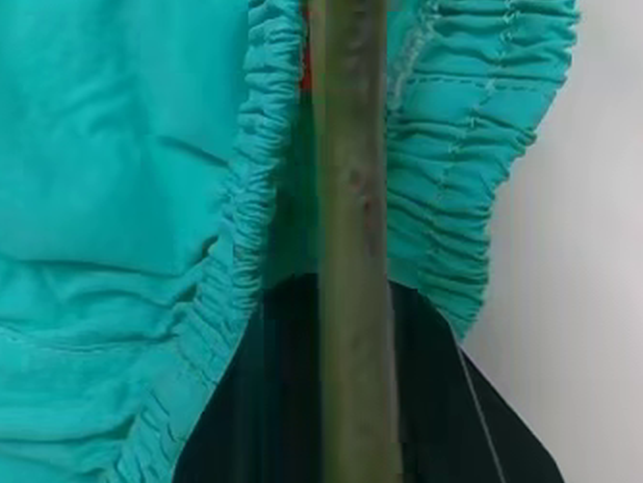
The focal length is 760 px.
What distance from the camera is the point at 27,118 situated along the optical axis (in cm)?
10.4

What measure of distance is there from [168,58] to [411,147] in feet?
0.118

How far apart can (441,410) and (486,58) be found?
0.160 feet

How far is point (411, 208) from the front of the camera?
0.097m

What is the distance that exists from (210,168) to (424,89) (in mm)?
30

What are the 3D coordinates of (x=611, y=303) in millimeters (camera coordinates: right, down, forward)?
(52, 11, 142)

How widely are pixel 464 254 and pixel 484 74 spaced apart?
23 millimetres

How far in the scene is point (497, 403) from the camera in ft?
0.233

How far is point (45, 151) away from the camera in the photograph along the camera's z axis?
0.338 feet

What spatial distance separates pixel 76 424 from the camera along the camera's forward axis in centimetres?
10.1

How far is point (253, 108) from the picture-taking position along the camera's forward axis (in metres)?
0.094

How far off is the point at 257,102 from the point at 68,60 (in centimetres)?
3.1

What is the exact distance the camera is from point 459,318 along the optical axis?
3.89 inches

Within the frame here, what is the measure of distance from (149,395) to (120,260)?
19 mm

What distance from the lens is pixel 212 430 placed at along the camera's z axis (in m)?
0.066

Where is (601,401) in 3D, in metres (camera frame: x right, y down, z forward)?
(0.050, 0.028, 0.140)

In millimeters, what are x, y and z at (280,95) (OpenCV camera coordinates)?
(-5, -18, 91)

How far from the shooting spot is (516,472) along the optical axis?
0.066 m
